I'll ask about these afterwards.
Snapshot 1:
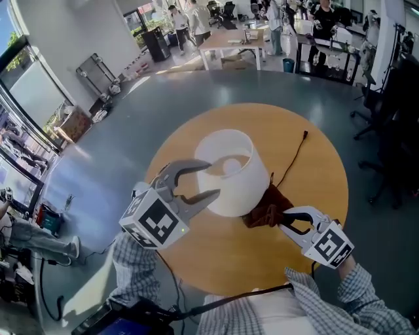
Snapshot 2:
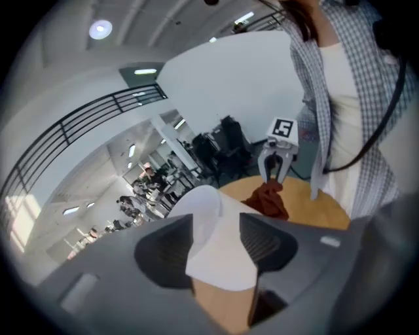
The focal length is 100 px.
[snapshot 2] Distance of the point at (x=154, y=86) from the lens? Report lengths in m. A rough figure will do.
2.4 m
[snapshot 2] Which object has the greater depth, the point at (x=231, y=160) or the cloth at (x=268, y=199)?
The point at (x=231, y=160)
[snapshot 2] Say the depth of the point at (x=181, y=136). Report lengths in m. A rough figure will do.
3.8 m
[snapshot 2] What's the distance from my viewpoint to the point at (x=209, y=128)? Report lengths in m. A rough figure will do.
2.6 m
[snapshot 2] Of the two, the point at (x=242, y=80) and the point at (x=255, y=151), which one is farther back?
The point at (x=255, y=151)
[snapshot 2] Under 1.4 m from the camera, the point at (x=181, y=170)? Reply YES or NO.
NO
